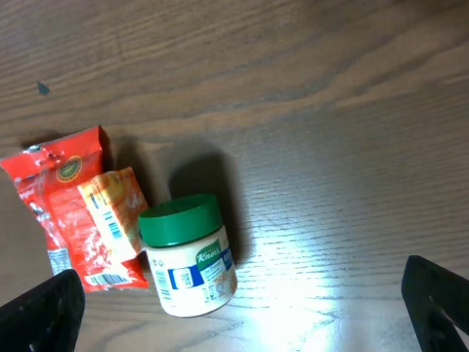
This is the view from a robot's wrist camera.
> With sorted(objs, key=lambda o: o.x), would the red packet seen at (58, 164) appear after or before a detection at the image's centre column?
Before
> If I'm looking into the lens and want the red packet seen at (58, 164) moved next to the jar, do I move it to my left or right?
Left
